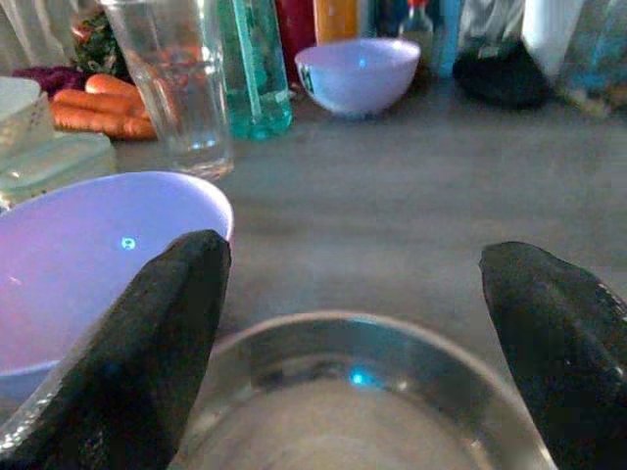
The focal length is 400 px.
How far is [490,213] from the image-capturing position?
0.920 feet

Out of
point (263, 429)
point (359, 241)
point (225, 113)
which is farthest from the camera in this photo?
point (225, 113)

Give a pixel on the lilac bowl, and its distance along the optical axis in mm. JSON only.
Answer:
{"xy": [87, 256], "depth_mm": 219}

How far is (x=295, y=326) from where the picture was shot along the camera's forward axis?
0.17 metres

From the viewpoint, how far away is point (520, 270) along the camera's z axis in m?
0.08

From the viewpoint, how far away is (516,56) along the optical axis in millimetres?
421

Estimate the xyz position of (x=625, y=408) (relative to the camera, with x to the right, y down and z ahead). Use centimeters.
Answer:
(4.4, 2.5, 5.5)

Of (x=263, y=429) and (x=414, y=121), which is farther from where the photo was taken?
(x=414, y=121)

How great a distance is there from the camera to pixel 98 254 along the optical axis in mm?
221

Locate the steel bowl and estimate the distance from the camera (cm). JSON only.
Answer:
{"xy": [362, 411], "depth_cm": 16.2}

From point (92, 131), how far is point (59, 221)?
26.7 cm

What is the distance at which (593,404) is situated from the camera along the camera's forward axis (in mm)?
61

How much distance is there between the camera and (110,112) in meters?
0.45

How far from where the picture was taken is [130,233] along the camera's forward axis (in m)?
0.22

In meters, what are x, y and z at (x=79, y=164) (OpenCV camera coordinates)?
(-0.181, -0.051, 0.305)

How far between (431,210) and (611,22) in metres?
0.33

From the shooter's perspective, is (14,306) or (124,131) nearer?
(14,306)

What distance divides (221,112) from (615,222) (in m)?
0.30

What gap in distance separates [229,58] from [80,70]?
1.243 feet
